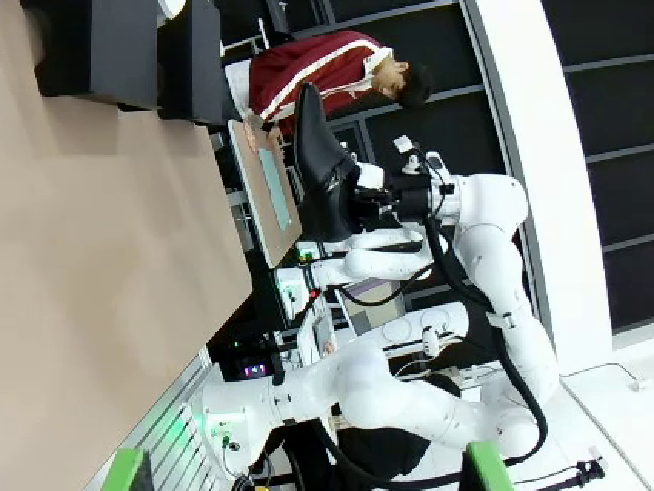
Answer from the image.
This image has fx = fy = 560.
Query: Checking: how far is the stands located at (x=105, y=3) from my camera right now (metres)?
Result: 0.57 m.
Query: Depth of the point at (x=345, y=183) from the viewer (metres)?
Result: 0.92 m.
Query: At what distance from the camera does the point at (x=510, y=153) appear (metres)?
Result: 4.38 m.
